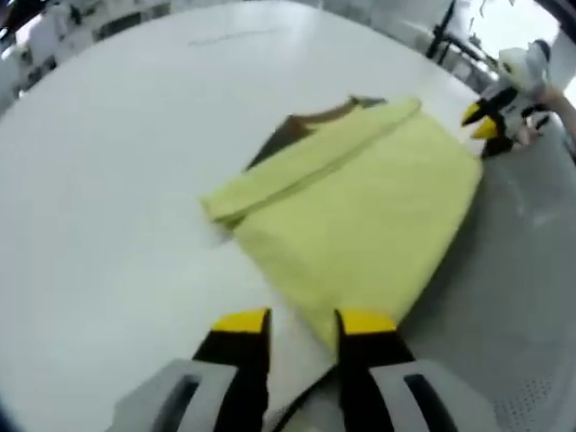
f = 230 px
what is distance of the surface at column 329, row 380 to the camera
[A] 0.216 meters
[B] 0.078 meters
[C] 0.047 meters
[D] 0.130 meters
[D] 0.130 meters

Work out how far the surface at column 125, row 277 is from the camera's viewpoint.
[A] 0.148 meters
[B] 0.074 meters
[A] 0.148 meters

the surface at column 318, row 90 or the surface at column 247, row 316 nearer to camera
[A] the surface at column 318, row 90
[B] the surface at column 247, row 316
[B] the surface at column 247, row 316

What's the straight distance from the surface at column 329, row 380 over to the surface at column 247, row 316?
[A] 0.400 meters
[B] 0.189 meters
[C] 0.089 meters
[C] 0.089 meters

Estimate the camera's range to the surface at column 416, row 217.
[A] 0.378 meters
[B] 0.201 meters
[B] 0.201 meters

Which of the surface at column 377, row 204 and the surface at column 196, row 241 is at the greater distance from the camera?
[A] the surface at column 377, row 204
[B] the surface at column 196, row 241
[A] the surface at column 377, row 204

